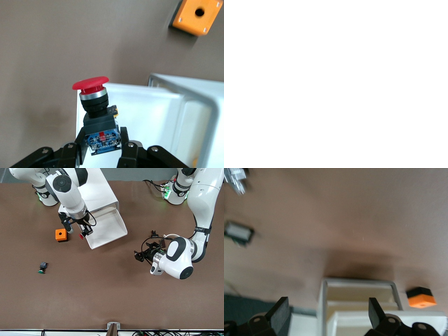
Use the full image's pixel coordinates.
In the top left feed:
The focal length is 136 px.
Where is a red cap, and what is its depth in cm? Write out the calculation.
Location: (90, 84)
Endpoints: (75, 89), (108, 81)
Size in the image = √((108 − 75)² + (89 − 81)²) = 34 px
True size ≈ 3.7 cm
Depth = focal length × true size ÷ size in the image = 136 × 3.7 ÷ 34 = 14.8 cm
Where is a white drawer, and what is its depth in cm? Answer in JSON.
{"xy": [146, 115], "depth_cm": 28.9}
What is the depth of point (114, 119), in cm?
14.2
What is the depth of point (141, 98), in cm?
28.1
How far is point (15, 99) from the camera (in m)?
0.44
